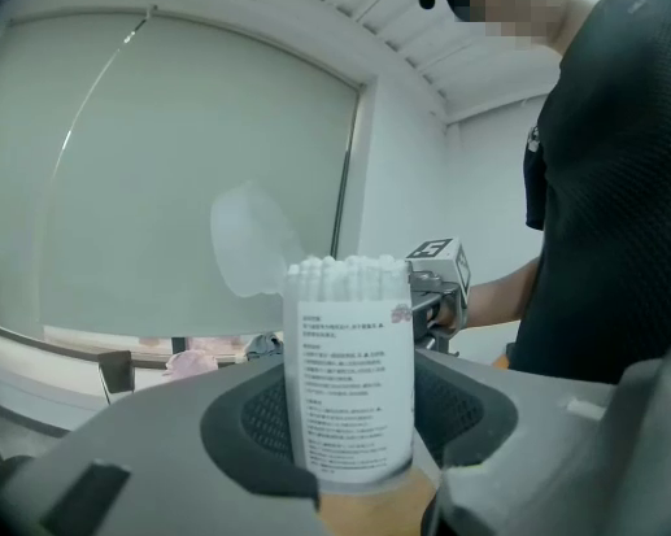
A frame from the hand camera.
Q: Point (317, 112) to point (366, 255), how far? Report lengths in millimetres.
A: 1100 millimetres.
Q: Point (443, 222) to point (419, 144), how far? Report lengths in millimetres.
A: 754 millimetres.
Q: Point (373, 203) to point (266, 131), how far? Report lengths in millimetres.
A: 828 millimetres.
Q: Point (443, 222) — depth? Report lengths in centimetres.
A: 164.1 centimetres.
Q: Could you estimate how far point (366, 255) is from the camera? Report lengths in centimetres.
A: 123.6 centimetres.
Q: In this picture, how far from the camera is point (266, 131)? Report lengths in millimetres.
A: 1050 millimetres.
